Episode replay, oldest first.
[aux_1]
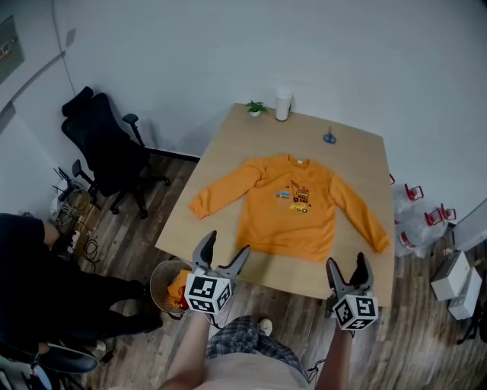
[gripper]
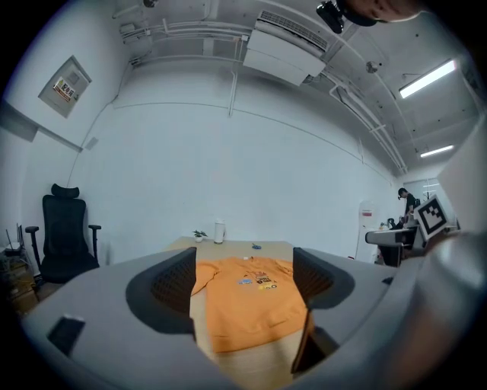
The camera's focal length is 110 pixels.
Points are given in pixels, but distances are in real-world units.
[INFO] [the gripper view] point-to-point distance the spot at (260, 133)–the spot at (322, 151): 95.1 centimeters
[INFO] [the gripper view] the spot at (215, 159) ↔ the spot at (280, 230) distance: 94.1 centimeters
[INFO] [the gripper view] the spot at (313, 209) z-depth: 123.6 centimeters
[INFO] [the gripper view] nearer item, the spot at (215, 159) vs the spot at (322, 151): the spot at (215, 159)
